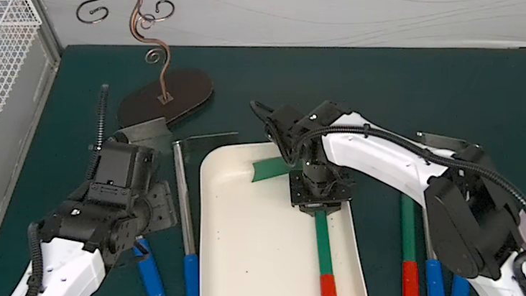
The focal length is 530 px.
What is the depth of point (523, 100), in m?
1.278
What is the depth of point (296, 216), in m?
0.964
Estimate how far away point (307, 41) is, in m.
1.251
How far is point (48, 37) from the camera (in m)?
1.201
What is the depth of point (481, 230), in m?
0.594
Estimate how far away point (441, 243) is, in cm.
59.6
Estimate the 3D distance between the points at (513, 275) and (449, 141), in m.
0.477
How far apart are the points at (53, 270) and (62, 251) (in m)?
0.023
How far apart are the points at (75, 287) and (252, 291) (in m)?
0.422
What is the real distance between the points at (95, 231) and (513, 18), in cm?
102.6
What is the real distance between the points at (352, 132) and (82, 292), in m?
0.371
